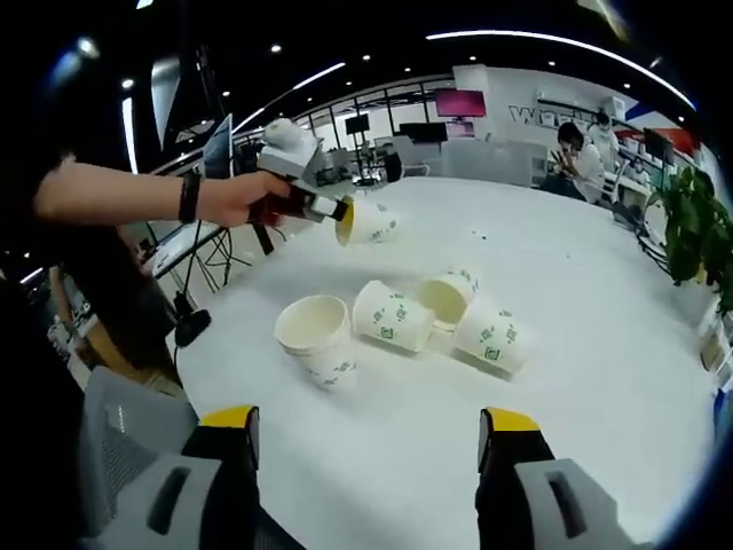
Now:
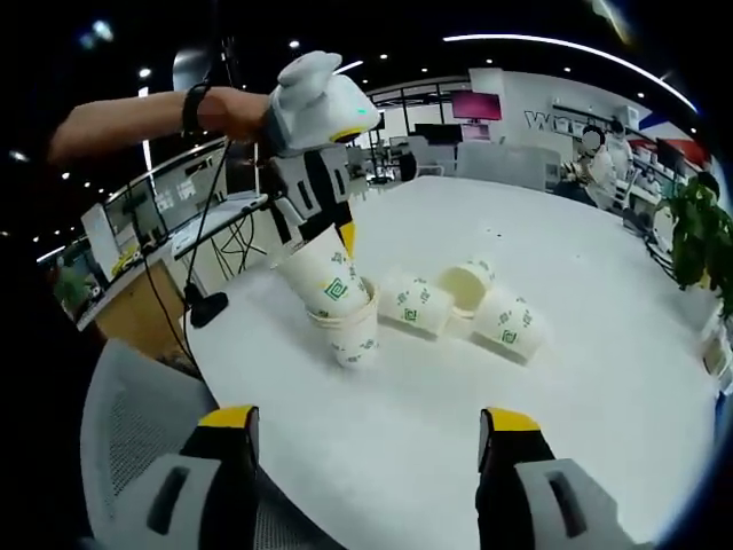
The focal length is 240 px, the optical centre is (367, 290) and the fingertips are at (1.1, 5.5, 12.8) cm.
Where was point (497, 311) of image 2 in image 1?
[479, 326]
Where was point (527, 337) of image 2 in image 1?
[511, 352]
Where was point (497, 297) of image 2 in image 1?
[480, 310]
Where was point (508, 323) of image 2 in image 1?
[490, 339]
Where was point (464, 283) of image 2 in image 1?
[444, 296]
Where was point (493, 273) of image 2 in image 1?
[475, 282]
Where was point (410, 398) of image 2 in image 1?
[389, 420]
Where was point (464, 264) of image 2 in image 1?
[444, 275]
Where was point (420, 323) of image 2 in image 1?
[398, 341]
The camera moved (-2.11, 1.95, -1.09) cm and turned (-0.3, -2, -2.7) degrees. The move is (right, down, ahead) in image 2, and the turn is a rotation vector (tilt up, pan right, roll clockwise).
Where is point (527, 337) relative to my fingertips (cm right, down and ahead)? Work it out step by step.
In image 1: (511, 352)
Lens distortion: too large to triangulate
Depth: about 21.3 cm
Right of the camera: about 17.1 cm
Down from the camera: about 5.0 cm
Offset = (right, down, depth) - fingertips = (17.1, 5.0, 21.3) - (1.1, 5.5, 12.8) = (16.0, -0.5, 8.5) cm
Between the fingers? no
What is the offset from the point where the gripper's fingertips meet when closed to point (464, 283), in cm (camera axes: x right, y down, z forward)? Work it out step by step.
In image 1: (444, 296)
Lens distortion: small
Without the rotation = (444, 296) rotated by (0.3, 2, 2.7) degrees = (453, 299)
Shift in y = 299 - 283 = 16 px
Pixels from centre = 299 - 290 = 9 px
Depth = (focal length * move down - pixels from centre * move ahead) / shift = (240 * 1.95 - 9 * (-1.09)) / 16 = (468 - (-9.81)) / 16 = 477.81 / 16 = 29.9 cm
Right of the camera: about 12.8 cm
Down from the camera: about -1.0 cm
Offset = (right, down, depth) - fingertips = (12.8, -1.0, 29.9) - (1.1, 5.5, 12.8) = (11.7, -6.5, 17.1) cm
Between the fingers? no
